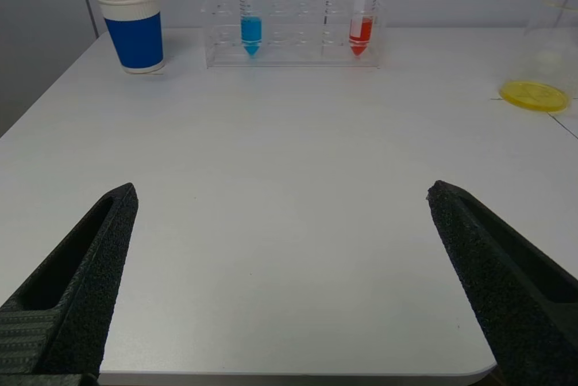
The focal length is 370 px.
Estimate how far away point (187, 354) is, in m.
0.219
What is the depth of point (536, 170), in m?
0.342
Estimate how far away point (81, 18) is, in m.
0.673
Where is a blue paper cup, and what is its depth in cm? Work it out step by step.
Position in the image: (140, 44)
Endpoints: (111, 37), (161, 33)
Span in pixels = sqrt((161 - 111)**2 + (37 - 33)**2) = 50 px
True span ~ 6.3 cm
Distance from the camera = focal length * true span / span in pixels = 370 * 6.3 / 50 = 46.6 cm
